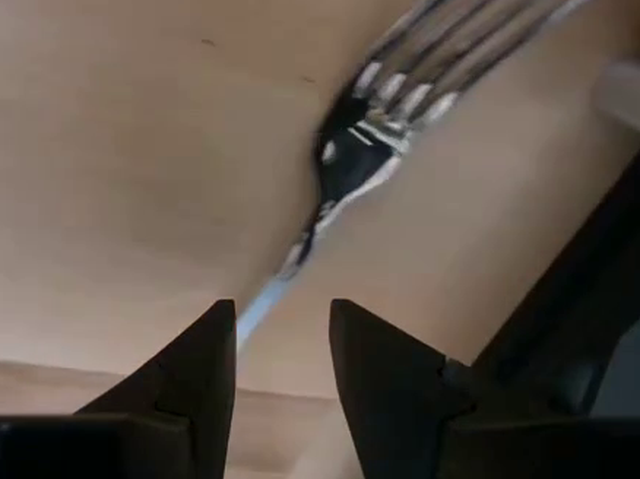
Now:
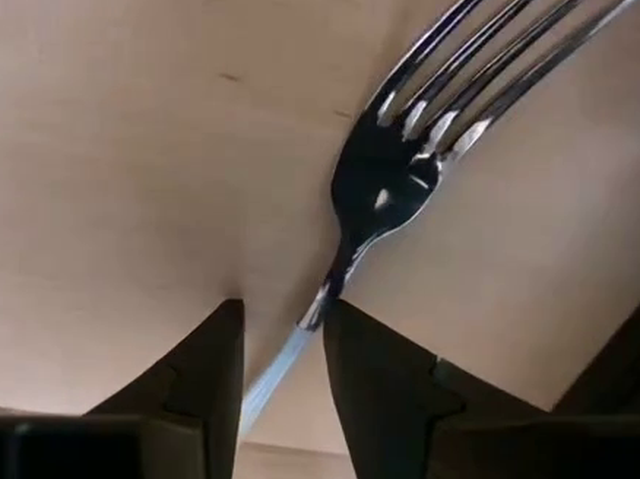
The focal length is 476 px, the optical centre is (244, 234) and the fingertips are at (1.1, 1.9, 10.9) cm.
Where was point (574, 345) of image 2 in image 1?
[505, 291]
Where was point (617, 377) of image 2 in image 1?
[536, 317]
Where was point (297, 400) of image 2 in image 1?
[270, 344]
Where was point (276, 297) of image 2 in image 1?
[255, 249]
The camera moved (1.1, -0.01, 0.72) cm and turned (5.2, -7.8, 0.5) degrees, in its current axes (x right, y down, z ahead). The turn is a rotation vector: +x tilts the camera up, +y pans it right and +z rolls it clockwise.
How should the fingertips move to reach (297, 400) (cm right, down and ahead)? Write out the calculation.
In image 1: (270, 344)
Lens distortion: small
Corrected for the turn = (270, 344) rotated by (-5.2, 7.8, -0.5) degrees = (339, 393)
Disparity in x = 339 - 297 = 42 px
Pixels from centre = 339 - 244 = 95 px
Depth = (focal length · move right - pixels from centre · move ahead) / disparity = (476 · 1.1 - 95 · 0.72) / 42 = (523.6 - 68.4) / 42 = 455.2 / 42 = 10.8 cm
Right of the camera = (x - centre x) · depth / focal length = (297 - 244) · 10.8 / 476 = 1.2 cm
Down from the camera = (y - centre y) · depth / focal length = (400 - 234) · 10.8 / 476 = 3.8 cm
Offset = (right, down, depth) - fingertips = (1.2, 3.8, 10.8) - (1.1, 1.9, 10.9) = (0.1, 1.9, -0.1) cm
Between the fingers? no
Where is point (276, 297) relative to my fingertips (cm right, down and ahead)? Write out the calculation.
In image 1: (255, 249)
Lens distortion: small
Corrected for the turn = (255, 249) rotated by (-5.2, 7.8, -0.5) degrees = (321, 293)
Disparity in x = 321 - 276 = 45 px
Pixels from centre = 321 - 244 = 77 px
Depth = (focal length · move right - pixels from centre · move ahead) / disparity = (476 · 1.1 - 77 · 0.72) / 45 = (523.6 - 55.44) / 45 = 468.16 / 45 = 10.4 cm
Right of the camera = (x - centre x) · depth / focal length = (276 - 244) · 10.4 / 476 = 0.7 cm
Down from the camera = (y - centre y) · depth / focal length = (297 - 234) · 10.4 / 476 = 1.4 cm
Offset = (right, down, depth) - fingertips = (0.7, 1.4, 10.4) - (1.1, 1.9, 10.9) = (-0.4, -0.5, -0.5) cm
Between the fingers? yes
